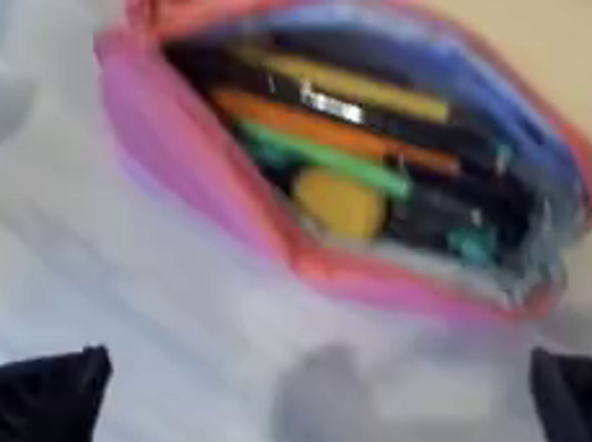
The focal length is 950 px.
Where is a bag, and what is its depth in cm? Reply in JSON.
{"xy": [246, 223], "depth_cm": 37.6}
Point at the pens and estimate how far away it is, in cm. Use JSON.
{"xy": [339, 130], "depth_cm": 40.3}
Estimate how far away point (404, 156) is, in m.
0.399
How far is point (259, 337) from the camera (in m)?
0.451
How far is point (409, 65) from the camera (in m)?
0.379
